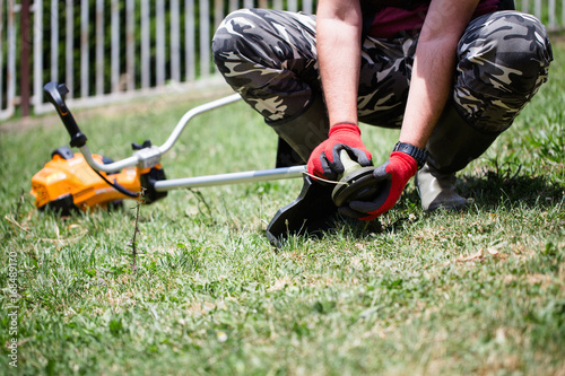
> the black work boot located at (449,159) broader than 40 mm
yes
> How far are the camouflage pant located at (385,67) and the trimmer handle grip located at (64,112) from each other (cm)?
82 cm
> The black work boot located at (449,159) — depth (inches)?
71 in
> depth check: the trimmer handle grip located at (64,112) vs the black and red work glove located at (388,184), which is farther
the trimmer handle grip
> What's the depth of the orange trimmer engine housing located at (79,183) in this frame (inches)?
86 in
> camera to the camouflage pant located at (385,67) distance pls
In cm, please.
181 cm
